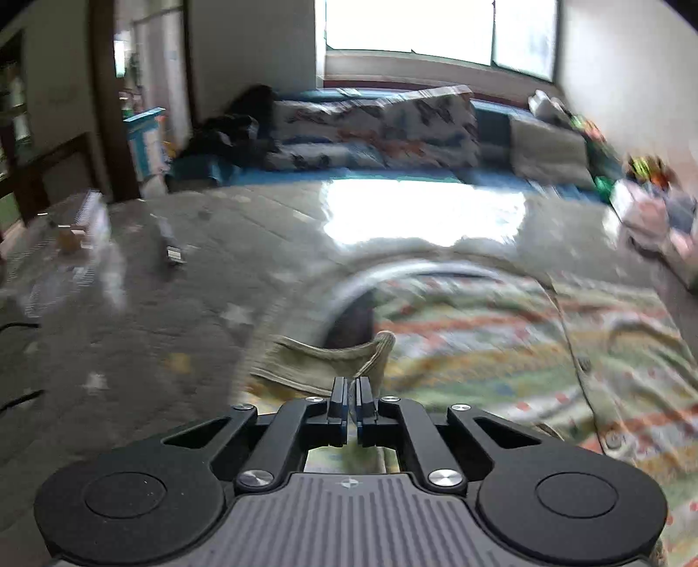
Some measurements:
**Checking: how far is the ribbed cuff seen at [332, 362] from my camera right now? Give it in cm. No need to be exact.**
approximately 21 cm

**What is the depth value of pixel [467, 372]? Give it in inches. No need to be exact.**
approximately 8 in

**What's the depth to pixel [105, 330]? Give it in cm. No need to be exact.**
approximately 22 cm

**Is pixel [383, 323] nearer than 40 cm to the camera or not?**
yes

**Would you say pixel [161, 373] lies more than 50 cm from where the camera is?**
no

